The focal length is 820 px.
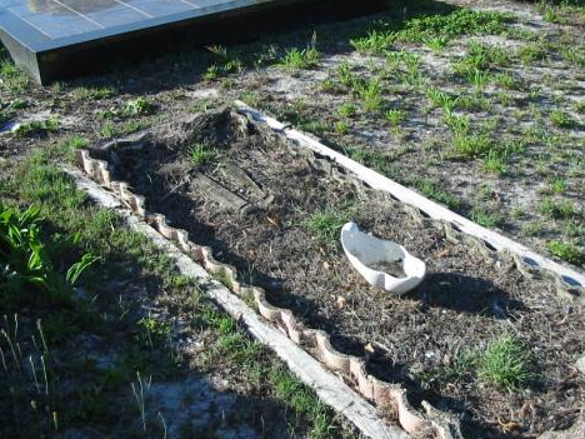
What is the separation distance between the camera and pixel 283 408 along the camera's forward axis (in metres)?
3.48

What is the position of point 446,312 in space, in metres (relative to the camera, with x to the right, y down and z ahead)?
(0.74, 0.45, 3.95)

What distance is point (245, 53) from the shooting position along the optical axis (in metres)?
7.72

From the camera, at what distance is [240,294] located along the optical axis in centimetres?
412

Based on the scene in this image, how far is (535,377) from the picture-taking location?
3509 mm

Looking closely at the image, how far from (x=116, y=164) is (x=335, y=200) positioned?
1558 mm

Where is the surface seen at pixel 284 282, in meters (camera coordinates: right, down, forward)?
(-0.04, 0.32, 4.29)

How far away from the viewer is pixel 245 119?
591cm

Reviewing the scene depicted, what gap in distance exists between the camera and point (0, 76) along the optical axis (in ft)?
24.2

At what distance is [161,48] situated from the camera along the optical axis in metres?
7.62

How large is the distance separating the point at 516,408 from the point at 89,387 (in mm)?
1827

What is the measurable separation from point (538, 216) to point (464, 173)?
68cm

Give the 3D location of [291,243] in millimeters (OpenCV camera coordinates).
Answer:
(-3, 132, 4590)

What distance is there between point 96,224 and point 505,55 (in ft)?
13.7

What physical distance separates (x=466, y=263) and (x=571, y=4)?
555 cm

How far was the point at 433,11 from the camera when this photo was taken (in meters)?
8.65

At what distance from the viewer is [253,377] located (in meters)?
3.65

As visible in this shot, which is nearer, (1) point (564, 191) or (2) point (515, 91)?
(1) point (564, 191)

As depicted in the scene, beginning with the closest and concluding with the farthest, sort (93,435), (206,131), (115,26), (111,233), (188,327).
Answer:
(93,435) < (188,327) < (111,233) < (206,131) < (115,26)

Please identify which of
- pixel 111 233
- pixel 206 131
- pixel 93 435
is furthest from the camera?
pixel 206 131

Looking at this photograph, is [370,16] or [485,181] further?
[370,16]

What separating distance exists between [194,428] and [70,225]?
192 centimetres

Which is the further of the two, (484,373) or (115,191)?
(115,191)
